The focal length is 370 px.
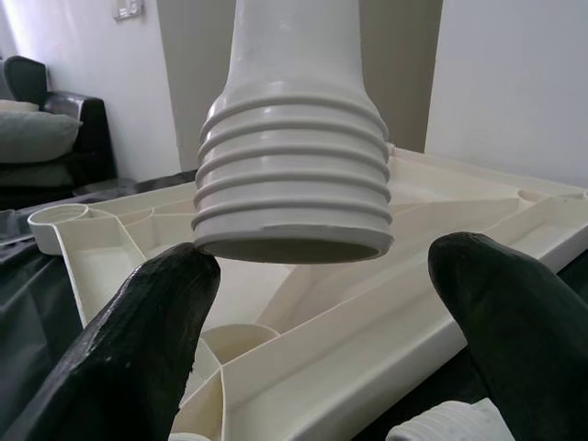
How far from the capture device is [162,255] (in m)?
0.084

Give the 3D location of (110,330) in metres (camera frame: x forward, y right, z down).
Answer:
(0.061, -0.030, 0.019)

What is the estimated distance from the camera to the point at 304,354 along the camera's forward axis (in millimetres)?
167

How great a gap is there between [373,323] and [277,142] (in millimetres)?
140

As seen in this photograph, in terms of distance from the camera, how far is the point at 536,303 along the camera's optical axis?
0.213 feet

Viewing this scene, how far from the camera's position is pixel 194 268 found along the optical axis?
83 millimetres

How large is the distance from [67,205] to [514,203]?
18.99 inches

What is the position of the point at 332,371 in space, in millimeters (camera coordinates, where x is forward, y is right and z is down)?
(163, 17, 69)

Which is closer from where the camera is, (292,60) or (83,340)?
(83,340)

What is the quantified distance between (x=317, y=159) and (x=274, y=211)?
0.049 ft

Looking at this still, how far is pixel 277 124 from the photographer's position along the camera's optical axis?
79 millimetres

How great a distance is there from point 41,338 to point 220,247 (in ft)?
0.851

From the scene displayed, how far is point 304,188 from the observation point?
0.074m

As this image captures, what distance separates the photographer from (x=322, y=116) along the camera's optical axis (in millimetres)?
81

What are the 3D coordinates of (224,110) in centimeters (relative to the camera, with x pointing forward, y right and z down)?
(8.5, -1.6, -2.4)

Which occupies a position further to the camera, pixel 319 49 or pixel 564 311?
pixel 319 49

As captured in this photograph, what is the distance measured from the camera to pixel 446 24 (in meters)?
0.524

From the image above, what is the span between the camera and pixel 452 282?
0.091m

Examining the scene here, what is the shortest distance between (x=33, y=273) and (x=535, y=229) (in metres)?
0.456
